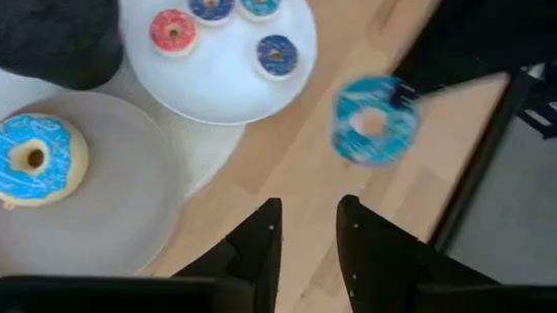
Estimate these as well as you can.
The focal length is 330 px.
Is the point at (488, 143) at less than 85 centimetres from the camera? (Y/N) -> Y.
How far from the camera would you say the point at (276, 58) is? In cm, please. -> About 35.0 centimetres.
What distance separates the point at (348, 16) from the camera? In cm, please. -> About 40.0 centimetres.
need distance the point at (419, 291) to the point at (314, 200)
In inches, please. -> About 11.9 inches.
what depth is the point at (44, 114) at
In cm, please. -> About 30.2 centimetres.
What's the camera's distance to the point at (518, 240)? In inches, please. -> About 53.4 inches.
